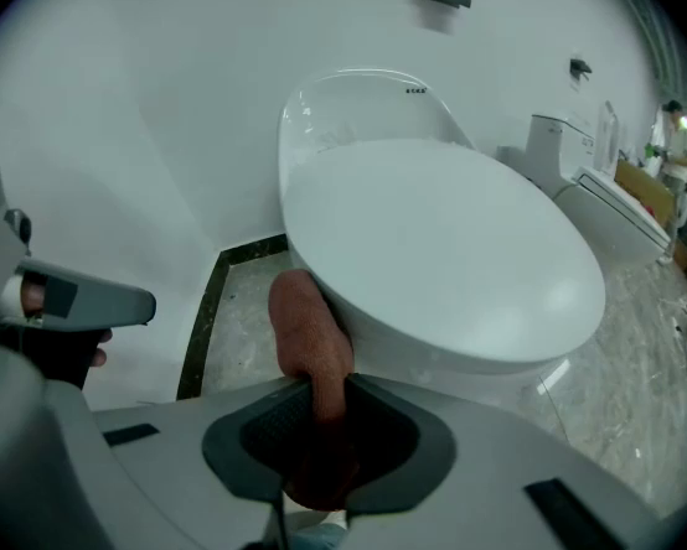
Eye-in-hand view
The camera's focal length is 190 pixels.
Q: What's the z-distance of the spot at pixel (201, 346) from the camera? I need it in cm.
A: 51.9 cm
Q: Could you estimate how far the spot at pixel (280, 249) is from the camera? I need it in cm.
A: 87.2 cm
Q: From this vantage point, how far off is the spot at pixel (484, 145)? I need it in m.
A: 0.677 m
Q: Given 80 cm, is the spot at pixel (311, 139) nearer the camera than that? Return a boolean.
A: true
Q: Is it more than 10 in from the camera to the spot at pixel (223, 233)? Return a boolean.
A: true
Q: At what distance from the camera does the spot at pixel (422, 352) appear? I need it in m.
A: 0.103 m
